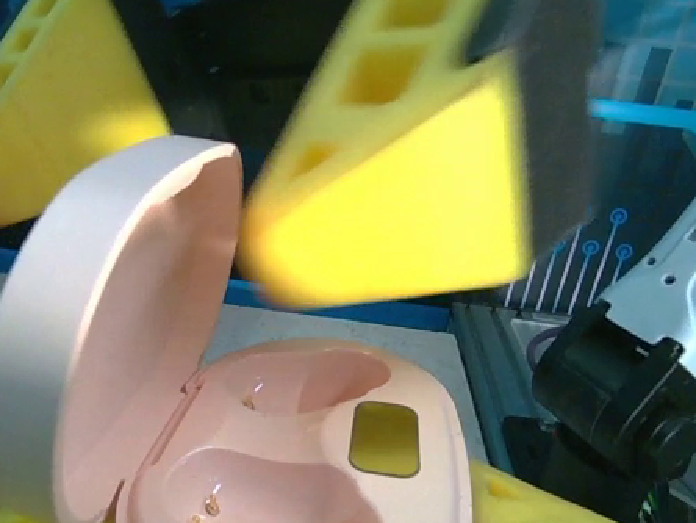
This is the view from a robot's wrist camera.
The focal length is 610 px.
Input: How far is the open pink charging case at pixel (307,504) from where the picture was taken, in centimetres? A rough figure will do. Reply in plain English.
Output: Along the camera's viewing axis, the open pink charging case at pixel (307,504) is 7cm out.
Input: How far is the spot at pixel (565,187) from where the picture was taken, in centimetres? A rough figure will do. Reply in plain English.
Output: Along the camera's viewing axis, the spot at pixel (565,187) is 10cm out.
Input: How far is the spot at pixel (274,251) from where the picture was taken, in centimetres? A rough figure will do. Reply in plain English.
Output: Along the camera's viewing axis, the spot at pixel (274,251) is 8cm out.
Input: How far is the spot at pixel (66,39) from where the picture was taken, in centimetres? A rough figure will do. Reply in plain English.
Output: Along the camera's viewing axis, the spot at pixel (66,39) is 13cm out.
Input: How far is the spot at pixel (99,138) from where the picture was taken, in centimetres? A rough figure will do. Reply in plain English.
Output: Along the camera's viewing axis, the spot at pixel (99,138) is 14cm out.
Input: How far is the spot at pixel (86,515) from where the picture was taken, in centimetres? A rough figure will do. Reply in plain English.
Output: Along the camera's viewing axis, the spot at pixel (86,515) is 6cm out.
